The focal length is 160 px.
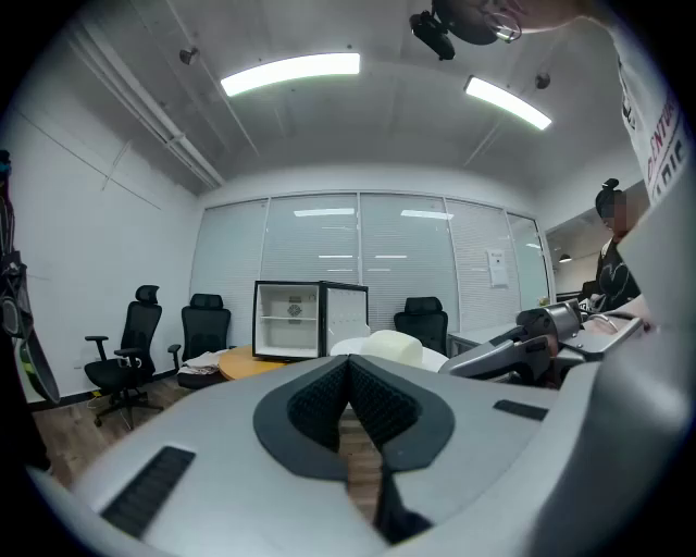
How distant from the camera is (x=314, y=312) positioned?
107.5cm

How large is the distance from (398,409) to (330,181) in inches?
84.76

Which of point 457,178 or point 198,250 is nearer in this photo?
point 198,250

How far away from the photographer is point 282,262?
64.06 inches

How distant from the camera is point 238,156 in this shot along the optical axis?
6.334 feet

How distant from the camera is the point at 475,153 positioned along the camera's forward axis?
1703 mm

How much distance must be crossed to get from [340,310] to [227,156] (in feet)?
9.930

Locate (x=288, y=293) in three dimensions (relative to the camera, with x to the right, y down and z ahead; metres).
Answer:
(-0.409, 0.118, 1.089)

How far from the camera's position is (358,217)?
67.98 inches

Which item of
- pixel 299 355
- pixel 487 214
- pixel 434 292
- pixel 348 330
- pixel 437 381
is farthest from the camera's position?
pixel 487 214

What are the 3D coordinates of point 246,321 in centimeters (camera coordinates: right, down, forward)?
(-104.9, 46.9, 150.3)

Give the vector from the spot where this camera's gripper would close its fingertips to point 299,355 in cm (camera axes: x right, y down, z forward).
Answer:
(-27.9, 39.0, 73.7)

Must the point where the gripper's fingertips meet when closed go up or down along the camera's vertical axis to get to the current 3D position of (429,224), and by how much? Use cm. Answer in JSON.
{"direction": "up", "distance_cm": 64.4}

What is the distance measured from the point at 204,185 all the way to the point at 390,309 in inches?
123.04

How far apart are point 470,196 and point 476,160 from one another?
35.98 inches

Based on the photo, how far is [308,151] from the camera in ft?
6.302

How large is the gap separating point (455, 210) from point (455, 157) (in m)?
1.056

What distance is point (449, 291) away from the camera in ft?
5.190

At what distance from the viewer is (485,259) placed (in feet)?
5.435

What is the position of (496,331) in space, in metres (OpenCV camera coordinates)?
(1.510, 0.564, 1.289)

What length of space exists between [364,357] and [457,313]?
187.2 centimetres

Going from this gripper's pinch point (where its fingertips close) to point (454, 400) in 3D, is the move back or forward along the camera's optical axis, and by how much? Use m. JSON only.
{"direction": "back", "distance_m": 0.061}

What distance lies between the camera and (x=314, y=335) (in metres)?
1.044

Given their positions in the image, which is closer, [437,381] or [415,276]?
[437,381]

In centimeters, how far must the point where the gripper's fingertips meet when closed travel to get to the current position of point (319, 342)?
80.3

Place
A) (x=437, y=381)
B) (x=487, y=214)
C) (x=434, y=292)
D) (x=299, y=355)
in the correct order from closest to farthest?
(x=437, y=381) < (x=299, y=355) < (x=434, y=292) < (x=487, y=214)

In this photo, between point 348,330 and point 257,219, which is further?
point 257,219
